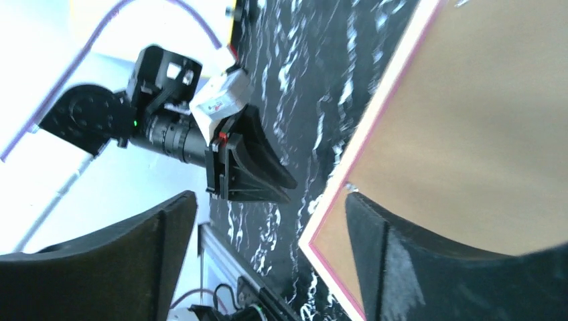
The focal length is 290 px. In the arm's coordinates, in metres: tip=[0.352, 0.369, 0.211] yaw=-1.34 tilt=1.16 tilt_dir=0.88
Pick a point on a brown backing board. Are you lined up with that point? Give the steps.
Brown backing board: pixel (460, 166)
Where the gripper would land if it went straight down: (437, 176)
Error right in the image ≈ 0.018 m
Error up in the image ≈ 0.009 m
Image right, in the arm's axes = (cos(yaw), sin(yaw)) = (cos(-1.34), sin(-1.34)) = (0.229, -0.973)
Image up, in the arm's axes = (-sin(yaw), cos(yaw)) = (0.973, 0.229)
Move = error right · image right + error up · image up = 0.018 · (0.229, -0.973) + 0.009 · (0.973, 0.229) = (0.013, -0.015) m
New position = tip + move = (0.352, 0.369) + (0.013, -0.015) = (0.365, 0.354) m
Length of the move = √(0.013² + (-0.015)²) = 0.01985 m
Lined up (within 0.02 m)? 0.01985 < 0.02, so yes
